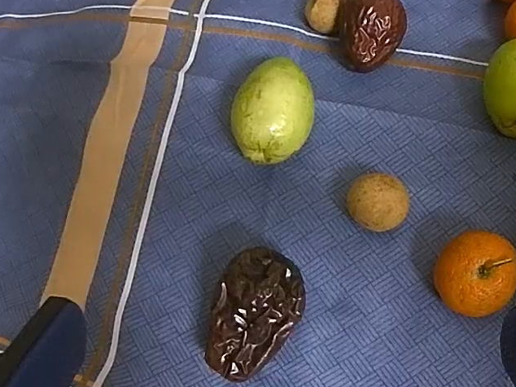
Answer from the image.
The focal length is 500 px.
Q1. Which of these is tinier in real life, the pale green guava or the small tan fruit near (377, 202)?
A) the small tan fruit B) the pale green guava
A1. A

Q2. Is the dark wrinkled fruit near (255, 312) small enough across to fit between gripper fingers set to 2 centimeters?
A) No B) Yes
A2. A

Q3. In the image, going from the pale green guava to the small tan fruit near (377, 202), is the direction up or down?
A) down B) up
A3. A

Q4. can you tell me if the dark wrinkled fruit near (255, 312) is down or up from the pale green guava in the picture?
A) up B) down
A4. B

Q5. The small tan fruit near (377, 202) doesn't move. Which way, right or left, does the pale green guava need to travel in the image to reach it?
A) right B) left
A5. A

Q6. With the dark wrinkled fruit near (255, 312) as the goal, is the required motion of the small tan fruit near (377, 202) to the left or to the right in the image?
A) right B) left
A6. B

